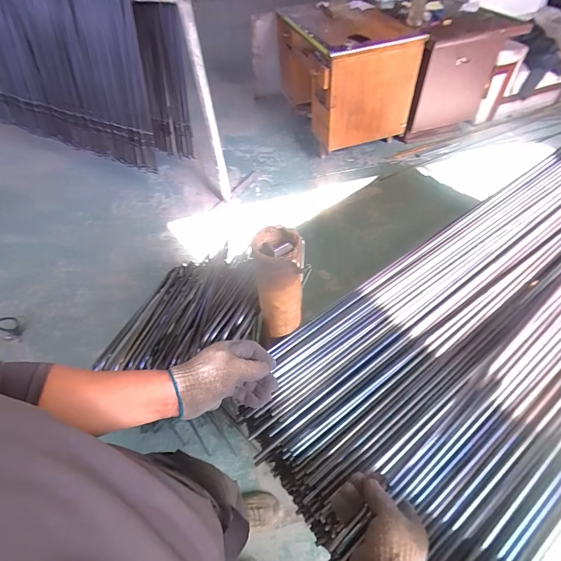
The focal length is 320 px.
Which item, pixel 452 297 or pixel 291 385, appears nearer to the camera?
pixel 291 385

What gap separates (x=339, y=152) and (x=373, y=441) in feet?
7.446

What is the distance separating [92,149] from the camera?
94.21 inches

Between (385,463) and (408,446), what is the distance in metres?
0.054

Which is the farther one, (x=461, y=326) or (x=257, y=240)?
(x=461, y=326)

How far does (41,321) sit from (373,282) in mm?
1841

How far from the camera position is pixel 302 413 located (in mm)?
604

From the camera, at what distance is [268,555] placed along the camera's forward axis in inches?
42.85

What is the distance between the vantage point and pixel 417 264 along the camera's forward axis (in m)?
0.793

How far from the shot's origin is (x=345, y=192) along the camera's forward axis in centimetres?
237.4

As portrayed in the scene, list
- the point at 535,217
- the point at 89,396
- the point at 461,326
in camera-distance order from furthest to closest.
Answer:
1. the point at 535,217
2. the point at 461,326
3. the point at 89,396

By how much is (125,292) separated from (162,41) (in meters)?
1.392

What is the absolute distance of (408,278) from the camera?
30.24 inches

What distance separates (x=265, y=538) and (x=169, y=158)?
236.8cm

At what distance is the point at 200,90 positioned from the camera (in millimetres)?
1763

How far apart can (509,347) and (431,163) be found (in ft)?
7.367

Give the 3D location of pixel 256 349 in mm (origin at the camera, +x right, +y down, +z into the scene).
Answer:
(-37, 107, 498)

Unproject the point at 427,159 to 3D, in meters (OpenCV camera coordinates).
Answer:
(1.148, -0.948, 2.508)

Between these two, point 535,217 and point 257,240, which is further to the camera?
point 535,217

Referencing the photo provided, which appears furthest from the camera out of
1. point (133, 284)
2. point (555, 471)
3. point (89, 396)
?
point (133, 284)

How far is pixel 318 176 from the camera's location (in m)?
2.360

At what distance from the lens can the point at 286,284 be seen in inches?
22.10

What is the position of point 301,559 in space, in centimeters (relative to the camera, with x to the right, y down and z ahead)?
(7.2, 93.9, 108.0)
